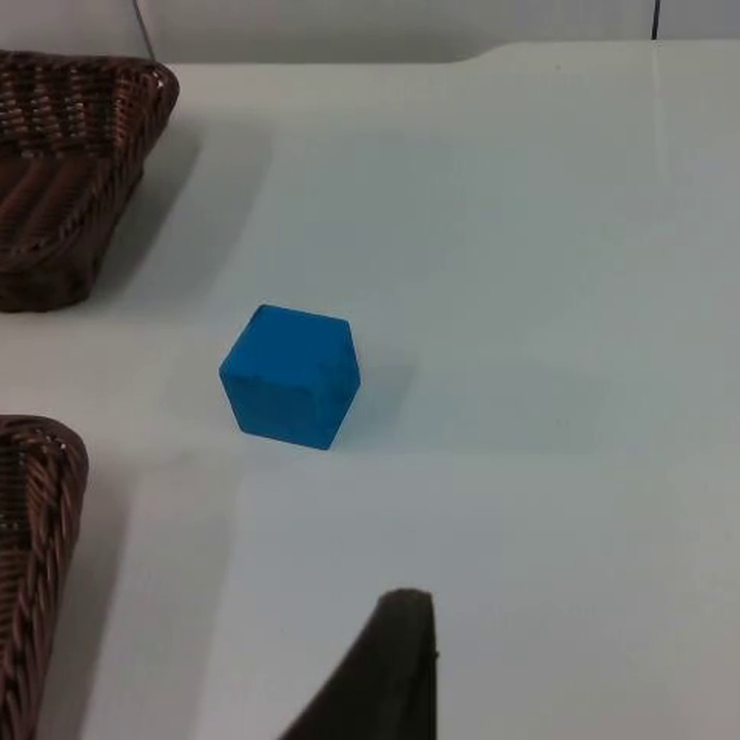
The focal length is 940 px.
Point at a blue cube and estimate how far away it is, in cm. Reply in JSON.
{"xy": [290, 376], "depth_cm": 45.0}
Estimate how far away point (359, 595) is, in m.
0.426
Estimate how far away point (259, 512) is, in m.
0.457
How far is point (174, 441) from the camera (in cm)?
48.8
